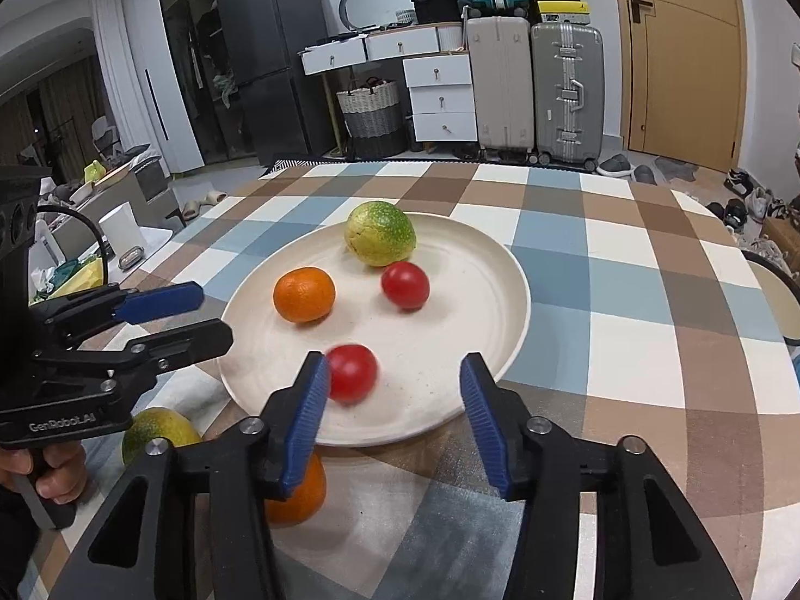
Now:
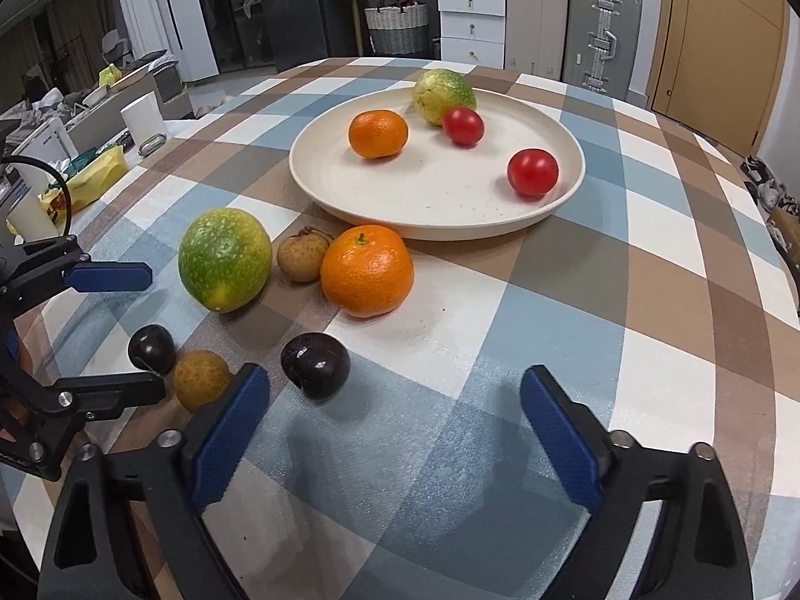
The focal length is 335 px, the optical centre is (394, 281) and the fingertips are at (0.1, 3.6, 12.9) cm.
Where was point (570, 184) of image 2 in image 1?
[514, 342]
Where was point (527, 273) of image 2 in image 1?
[455, 463]
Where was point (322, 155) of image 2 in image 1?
[257, 318]
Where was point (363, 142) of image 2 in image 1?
[287, 309]
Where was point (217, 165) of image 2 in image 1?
[171, 315]
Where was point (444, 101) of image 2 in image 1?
[375, 245]
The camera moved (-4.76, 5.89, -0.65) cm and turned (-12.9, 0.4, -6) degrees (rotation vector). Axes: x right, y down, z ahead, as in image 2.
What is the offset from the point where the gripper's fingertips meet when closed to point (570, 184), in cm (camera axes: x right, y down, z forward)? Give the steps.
Match in image 1: (514, 342)
Lens distortion: too large to triangulate
Depth ≈ 17.2 cm
Right of the camera ≈ 10.3 cm
Down from the camera ≈ -5.7 cm
Offset = (right, down, depth) - fingertips = (10.3, -5.7, 17.2) - (0.1, 3.6, 12.9) = (10.2, -9.3, 4.3) cm
Would closing now pinch that exact spot? no
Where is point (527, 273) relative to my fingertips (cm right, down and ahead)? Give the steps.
Match in image 1: (455, 463)
Lens distortion: too large to triangulate
Depth ≈ 16.1 cm
Right of the camera ≈ 6.7 cm
Down from the camera ≈ -0.4 cm
Offset = (right, down, depth) - fingertips = (6.7, -0.4, 16.1) - (0.1, 3.6, 12.9) = (6.6, -4.0, 3.2) cm
Would closing now pinch that exact spot? no
